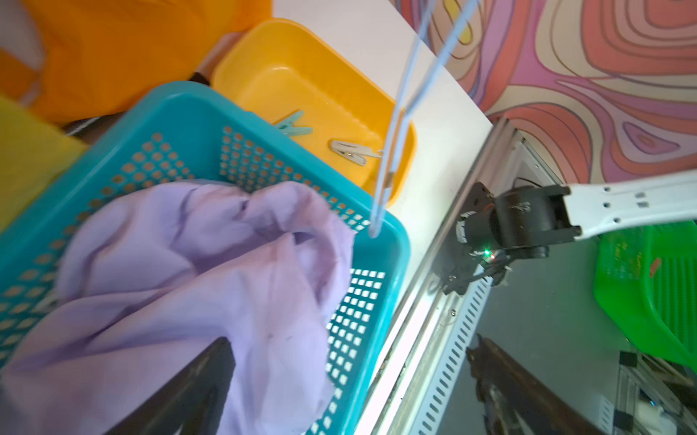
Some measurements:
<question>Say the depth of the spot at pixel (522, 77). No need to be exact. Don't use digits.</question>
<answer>forty-nine centimetres</answer>
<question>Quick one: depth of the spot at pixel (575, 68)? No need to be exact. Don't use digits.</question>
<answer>forty-four centimetres</answer>
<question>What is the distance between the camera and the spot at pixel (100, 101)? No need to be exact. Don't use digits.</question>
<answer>twenty-three centimetres</answer>
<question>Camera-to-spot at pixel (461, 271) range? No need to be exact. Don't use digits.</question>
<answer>thirty-nine centimetres</answer>
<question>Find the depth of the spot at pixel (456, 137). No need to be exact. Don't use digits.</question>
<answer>forty-eight centimetres</answer>
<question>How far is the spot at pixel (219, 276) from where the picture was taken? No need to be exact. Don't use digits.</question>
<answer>seventeen centimetres</answer>
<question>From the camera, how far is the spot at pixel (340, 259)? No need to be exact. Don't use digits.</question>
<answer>twenty centimetres</answer>
